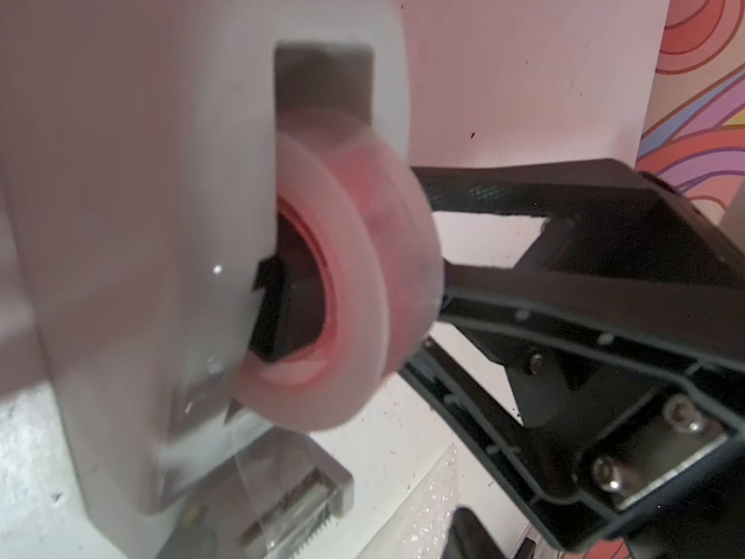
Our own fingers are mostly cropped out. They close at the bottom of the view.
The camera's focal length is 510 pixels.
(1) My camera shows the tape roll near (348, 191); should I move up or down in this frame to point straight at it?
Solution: up
